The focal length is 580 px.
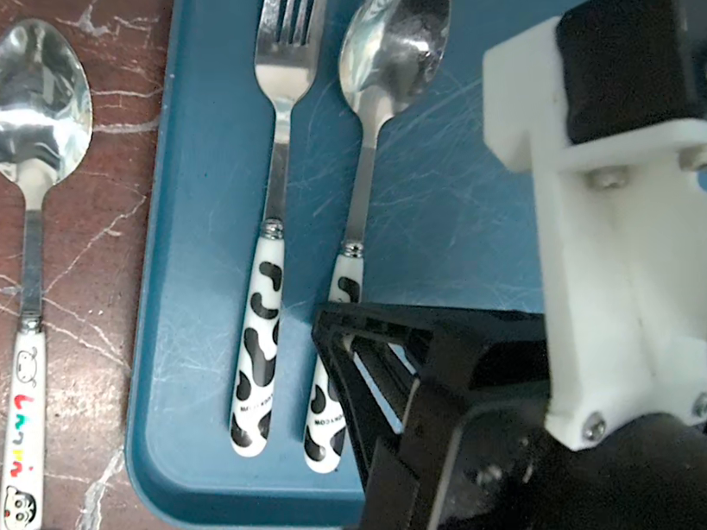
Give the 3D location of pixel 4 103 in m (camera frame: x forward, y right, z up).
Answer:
(0.157, -0.107, 0.047)

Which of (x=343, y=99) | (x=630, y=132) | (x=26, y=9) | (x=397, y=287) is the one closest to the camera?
(x=630, y=132)

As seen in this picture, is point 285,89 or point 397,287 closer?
point 285,89

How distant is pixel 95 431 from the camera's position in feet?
0.702

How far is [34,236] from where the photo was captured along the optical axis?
18.3cm

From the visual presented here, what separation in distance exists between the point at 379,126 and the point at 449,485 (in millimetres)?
126

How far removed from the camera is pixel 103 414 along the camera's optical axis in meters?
0.213

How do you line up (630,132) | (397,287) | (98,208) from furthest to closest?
(397,287)
(98,208)
(630,132)

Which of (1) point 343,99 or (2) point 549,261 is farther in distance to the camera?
(1) point 343,99

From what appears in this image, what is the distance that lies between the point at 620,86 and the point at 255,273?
0.122 m

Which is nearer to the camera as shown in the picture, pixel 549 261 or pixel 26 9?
pixel 549 261

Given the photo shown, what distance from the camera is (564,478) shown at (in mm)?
144

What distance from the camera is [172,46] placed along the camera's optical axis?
179 millimetres

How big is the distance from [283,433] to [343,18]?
6.06 inches

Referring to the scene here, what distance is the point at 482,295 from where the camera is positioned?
0.265 m

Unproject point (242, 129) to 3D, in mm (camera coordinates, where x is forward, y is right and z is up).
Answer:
(205, -41, 46)

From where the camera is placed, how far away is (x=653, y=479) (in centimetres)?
13.7

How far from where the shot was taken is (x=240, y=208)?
0.696 ft

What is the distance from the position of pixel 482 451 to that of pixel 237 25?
0.145 meters

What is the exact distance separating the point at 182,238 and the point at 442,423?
0.371 ft

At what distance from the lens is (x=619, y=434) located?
0.146 m

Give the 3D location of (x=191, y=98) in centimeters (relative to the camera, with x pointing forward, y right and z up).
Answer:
(19.5, -5.7, 5.5)

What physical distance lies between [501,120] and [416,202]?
9.0cm
